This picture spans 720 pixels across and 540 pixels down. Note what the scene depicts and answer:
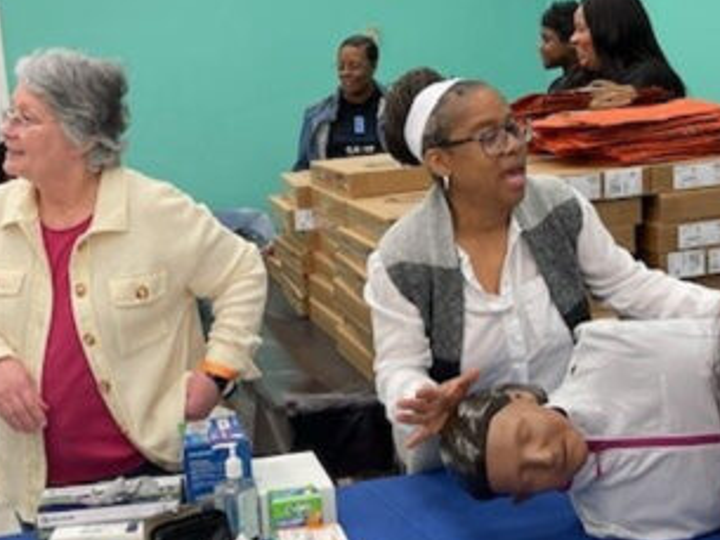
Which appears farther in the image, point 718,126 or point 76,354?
point 718,126

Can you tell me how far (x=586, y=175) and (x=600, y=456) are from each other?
3.19 ft

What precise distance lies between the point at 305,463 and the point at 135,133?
12.3ft

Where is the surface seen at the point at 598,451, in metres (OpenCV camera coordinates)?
(0.35, 0.27, 1.55)

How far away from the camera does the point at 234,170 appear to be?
5.45 m

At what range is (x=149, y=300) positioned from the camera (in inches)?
76.3

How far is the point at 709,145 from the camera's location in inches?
98.8

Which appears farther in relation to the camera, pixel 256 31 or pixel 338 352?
pixel 256 31

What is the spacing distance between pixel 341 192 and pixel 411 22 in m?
2.74

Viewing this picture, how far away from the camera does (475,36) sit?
18.6 feet

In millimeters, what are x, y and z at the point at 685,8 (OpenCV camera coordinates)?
(1287, -1039, 4254)

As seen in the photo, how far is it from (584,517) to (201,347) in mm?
854

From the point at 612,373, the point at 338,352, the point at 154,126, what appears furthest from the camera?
the point at 154,126

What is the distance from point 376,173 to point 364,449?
80 centimetres

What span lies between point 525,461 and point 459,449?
4.6 inches

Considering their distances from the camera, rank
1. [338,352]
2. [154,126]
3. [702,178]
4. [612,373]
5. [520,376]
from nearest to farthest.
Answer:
1. [612,373]
2. [520,376]
3. [702,178]
4. [338,352]
5. [154,126]

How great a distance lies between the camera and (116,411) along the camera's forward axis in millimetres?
1933

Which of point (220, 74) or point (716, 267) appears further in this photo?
point (220, 74)

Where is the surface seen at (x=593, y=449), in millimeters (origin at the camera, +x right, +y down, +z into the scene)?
(343, 265, 1555)

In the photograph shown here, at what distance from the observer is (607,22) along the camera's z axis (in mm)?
3084

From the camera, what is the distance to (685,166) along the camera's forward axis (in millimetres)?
2450

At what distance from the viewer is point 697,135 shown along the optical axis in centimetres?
251

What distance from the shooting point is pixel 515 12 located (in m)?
5.68
